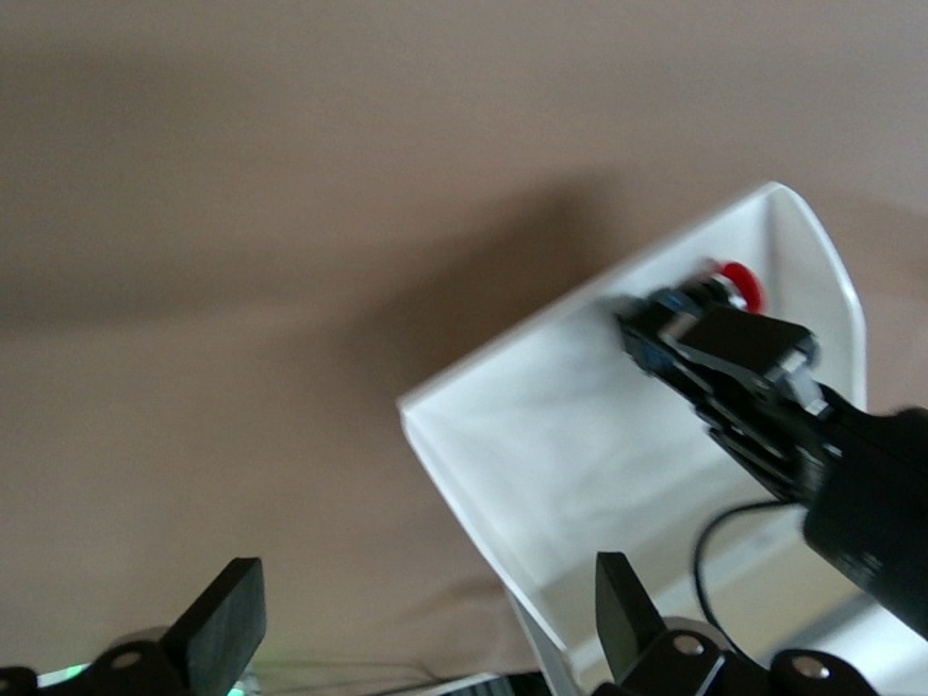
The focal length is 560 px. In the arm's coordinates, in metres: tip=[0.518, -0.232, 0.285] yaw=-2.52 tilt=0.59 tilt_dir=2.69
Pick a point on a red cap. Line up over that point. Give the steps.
Red cap: pixel (737, 283)
Spot straight below the gripper: (322, 221)
Error right in the image ≈ 0.238 m
Error up in the image ≈ -0.022 m
Image right, in the arm's axes = (cos(yaw), sin(yaw)) = (cos(-2.52), sin(-2.52)) = (-0.813, -0.582)
Image up, in the arm's axes = (-sin(yaw), cos(yaw)) = (0.582, -0.813)
Move = error right * image right + error up * image up = 0.238 * (-0.813, -0.582) + (-0.022) * (0.582, -0.813) = (-0.206, -0.121) m
New position = tip + move = (0.518, -0.232) + (-0.206, -0.121) = (0.312, -0.353) m
Length of the move = sqrt((-0.206)^2 + (-0.121)^2) = 0.239 m
Already lined up (within 0.02 m)? 0.239 >= 0.02, so no
